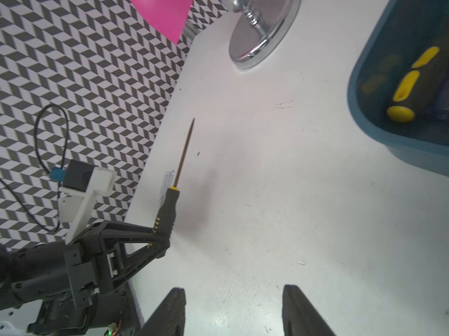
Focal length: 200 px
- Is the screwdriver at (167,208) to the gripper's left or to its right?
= left
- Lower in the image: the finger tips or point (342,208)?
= the finger tips
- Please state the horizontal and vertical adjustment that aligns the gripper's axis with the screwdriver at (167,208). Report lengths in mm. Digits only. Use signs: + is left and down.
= [78, 68]
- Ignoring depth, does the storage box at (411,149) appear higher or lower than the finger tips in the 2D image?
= higher
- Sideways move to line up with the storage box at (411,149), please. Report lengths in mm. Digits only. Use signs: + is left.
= -93
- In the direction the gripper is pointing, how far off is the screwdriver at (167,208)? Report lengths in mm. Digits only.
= 167
